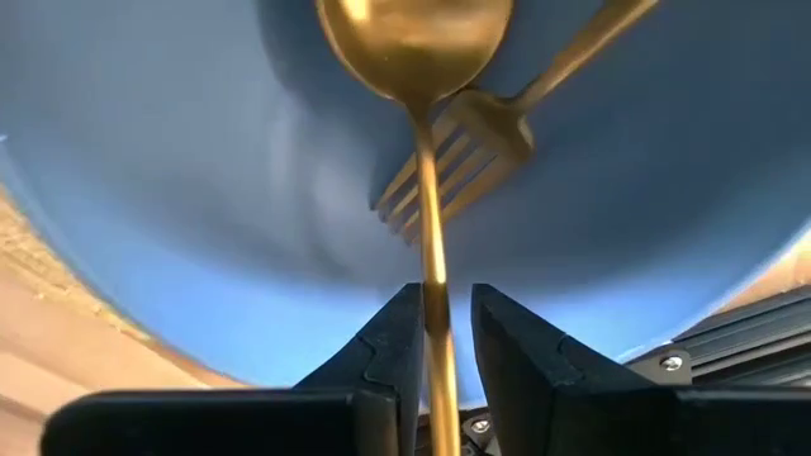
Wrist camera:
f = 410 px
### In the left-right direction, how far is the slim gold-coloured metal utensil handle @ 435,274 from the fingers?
Something like 0.005m to the left.

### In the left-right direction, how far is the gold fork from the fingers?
Something like 0.010m to the right.

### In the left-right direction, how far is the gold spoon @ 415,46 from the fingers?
Something like 0.010m to the left.

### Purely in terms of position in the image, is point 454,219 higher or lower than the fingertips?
In the image, point 454,219 appears higher than the fingertips.

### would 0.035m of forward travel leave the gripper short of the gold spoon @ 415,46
No.

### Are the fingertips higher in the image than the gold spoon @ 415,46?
No.

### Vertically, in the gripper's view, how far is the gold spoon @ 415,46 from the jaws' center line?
Moving 0.062m up aligns it.

